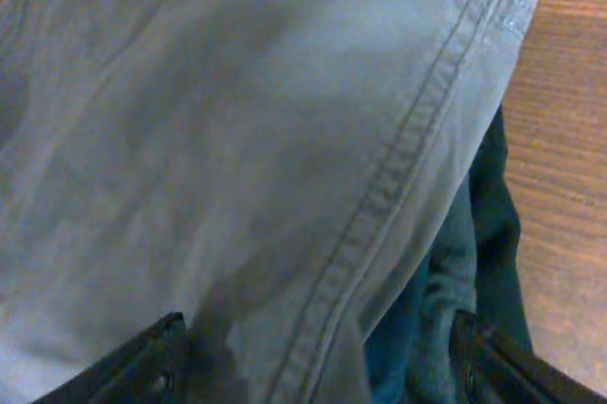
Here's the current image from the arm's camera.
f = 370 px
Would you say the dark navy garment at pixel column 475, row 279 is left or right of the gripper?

Right

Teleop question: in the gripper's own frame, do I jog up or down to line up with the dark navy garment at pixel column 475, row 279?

Down

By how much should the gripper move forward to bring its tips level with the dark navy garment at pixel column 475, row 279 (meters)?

0.047 meters

